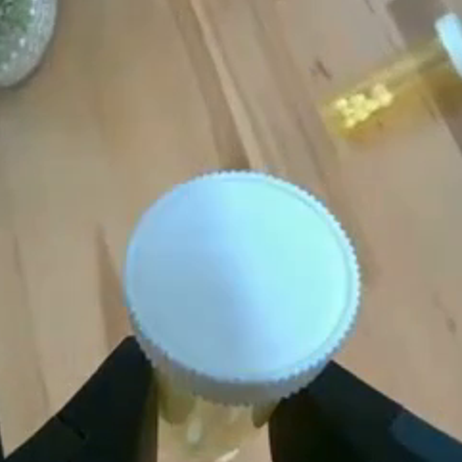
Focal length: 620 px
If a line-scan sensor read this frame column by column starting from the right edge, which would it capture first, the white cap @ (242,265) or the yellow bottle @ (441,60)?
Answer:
the yellow bottle
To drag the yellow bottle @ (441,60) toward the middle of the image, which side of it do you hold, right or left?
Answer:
left
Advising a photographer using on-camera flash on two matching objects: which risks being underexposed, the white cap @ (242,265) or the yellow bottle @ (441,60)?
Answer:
the yellow bottle
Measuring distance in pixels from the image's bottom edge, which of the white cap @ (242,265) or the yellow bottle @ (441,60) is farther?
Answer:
the yellow bottle
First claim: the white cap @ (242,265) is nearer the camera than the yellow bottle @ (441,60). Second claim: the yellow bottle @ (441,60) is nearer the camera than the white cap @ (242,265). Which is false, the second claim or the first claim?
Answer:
the second claim
